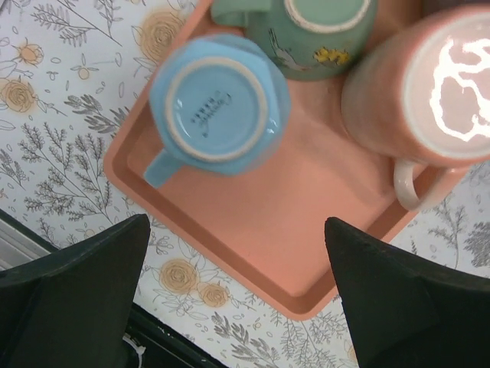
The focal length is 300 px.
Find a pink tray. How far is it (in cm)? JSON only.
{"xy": [256, 221], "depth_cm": 26.9}
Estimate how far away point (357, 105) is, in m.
0.203
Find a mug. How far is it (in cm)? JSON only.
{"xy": [416, 99], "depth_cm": 15.2}
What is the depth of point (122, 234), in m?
0.116
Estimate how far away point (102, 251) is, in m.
0.100
